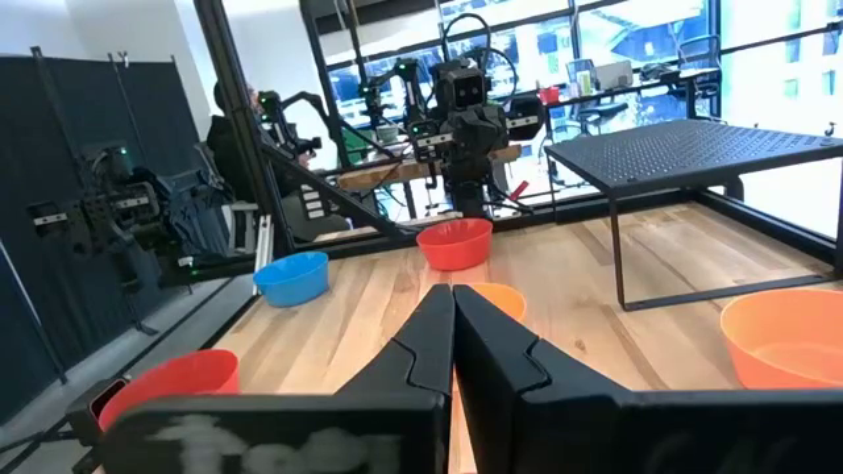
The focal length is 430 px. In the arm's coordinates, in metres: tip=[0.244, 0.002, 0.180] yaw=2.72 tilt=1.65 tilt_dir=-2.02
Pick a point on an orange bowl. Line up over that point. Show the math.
Orange bowl: pixel (780, 324)
Spot straight below the gripper: below the image
Offset right in the image ~ 0.245 m
Offset up in the image ~ 0.207 m
Image right, in the arm's axes = (cos(yaw), sin(yaw)) = (cos(2.72), sin(2.72)) = (-0.912, 0.409)
Image up, in the arm's axes = (-sin(yaw), cos(yaw)) = (-0.409, -0.912)
Move = offset right * image right + offset up * image up = 0.245 * (-0.912, 0.409) + 0.207 * (-0.409, -0.912) = (-0.308, -0.089) m
Goal = tip + move = (0.244, 0.002) + (-0.308, -0.089) = (-0.064, -0.087) m
Length of the move = sqrt((-0.308)**2 + (-0.089)**2) = 0.321 m
Lined up to begin with (within 0.02 m)? 0.321 >= 0.02, so no
